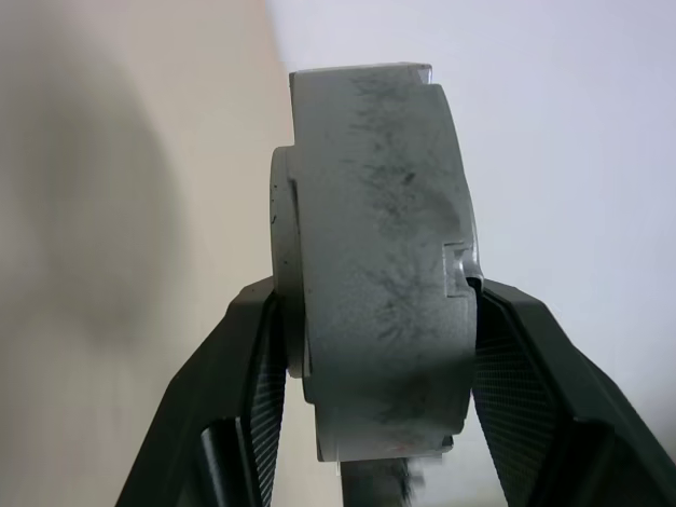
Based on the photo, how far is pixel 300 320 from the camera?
84 millimetres

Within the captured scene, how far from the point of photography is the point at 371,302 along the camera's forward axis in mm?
75

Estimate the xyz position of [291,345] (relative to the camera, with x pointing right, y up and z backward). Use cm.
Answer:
(-0.9, -1.9, -8.6)

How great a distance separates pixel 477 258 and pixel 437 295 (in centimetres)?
1.0

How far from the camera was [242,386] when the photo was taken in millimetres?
64

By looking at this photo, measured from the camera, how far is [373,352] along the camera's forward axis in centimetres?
7.5

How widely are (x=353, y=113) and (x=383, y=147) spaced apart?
0.034 feet

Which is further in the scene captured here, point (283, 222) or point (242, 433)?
point (283, 222)

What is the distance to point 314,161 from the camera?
0.272 ft

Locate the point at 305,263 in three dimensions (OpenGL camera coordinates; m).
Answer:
(-0.006, -0.002, -0.076)

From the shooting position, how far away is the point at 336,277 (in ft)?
0.249

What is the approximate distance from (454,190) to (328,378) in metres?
0.041

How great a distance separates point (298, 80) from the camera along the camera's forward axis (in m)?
0.093

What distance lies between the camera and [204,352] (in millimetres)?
70

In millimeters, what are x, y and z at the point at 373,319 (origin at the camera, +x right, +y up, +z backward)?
(6, -12, -75)

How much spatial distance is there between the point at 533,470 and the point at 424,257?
38 millimetres

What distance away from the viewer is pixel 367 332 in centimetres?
7.5

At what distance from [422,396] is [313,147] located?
5.2cm

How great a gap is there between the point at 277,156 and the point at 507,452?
7.4 cm
